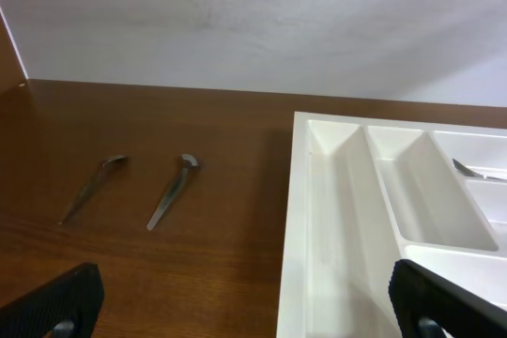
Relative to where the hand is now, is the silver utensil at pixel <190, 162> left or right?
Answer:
left
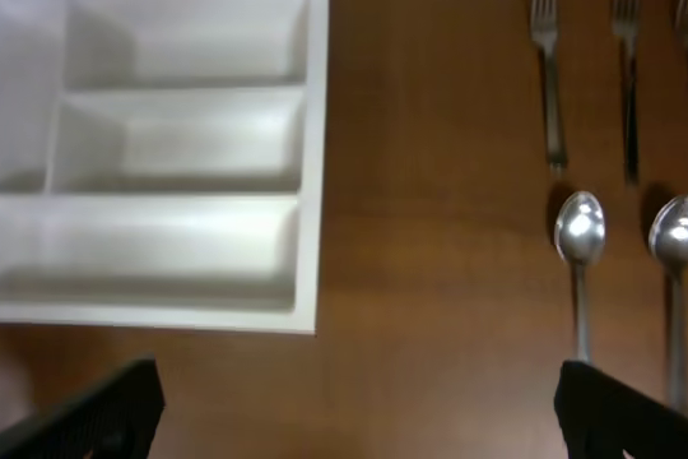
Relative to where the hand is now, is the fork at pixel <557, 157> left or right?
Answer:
right
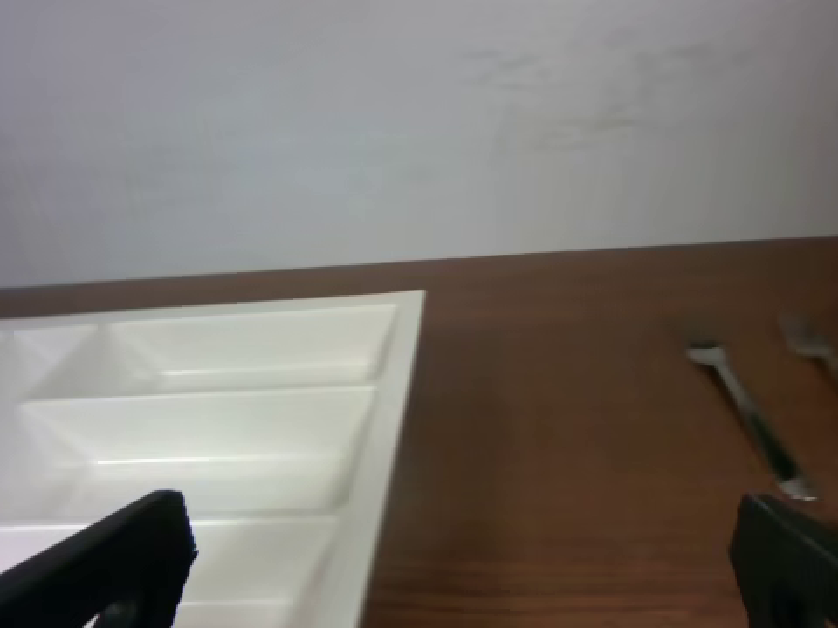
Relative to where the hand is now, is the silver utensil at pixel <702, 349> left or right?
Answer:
right
